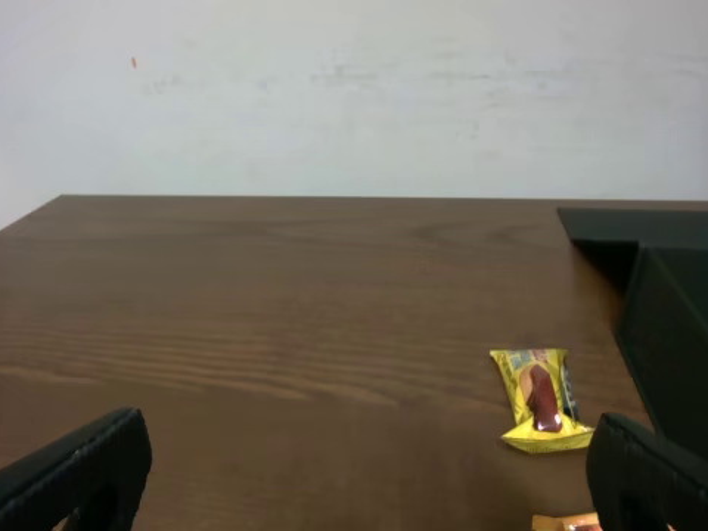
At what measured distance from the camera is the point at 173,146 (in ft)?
2.250

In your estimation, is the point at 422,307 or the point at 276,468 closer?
the point at 276,468

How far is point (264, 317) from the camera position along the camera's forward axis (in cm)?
41.4

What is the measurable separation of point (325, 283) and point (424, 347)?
0.418 feet

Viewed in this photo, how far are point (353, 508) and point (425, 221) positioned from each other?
0.360 metres

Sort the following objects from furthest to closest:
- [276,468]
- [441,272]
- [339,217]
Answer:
[339,217] > [441,272] > [276,468]

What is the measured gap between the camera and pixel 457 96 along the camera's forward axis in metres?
0.592

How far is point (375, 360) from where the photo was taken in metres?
0.359

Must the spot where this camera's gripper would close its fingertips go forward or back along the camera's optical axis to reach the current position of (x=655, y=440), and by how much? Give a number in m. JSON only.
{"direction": "back", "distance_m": 0.017}

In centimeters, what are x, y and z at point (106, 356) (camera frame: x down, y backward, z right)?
(7.2, -38.1, -19.5)

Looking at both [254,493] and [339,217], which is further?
[339,217]

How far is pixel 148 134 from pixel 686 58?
27.11 inches

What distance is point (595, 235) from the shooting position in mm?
506

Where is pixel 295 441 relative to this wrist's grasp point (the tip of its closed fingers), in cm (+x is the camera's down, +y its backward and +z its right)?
(7.6, -20.5, -3.8)

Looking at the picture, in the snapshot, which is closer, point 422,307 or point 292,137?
point 422,307

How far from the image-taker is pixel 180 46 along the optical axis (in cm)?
61.6

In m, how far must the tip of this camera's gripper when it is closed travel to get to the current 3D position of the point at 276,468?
0.213

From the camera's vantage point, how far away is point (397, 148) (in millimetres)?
636

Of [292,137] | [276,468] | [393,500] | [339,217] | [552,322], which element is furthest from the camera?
[292,137]

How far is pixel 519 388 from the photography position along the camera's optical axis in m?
0.297

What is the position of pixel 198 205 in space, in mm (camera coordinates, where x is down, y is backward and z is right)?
(-79, -639, -205)

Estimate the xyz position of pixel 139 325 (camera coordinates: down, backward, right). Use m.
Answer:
(0.051, -0.416, -0.185)

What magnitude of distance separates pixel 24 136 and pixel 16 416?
1.809 feet

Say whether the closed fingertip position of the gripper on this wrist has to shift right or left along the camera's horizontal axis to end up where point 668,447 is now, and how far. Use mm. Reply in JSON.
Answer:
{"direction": "right", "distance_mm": 49}

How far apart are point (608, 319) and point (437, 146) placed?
329 mm

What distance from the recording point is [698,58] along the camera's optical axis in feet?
1.733

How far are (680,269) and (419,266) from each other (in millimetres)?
220
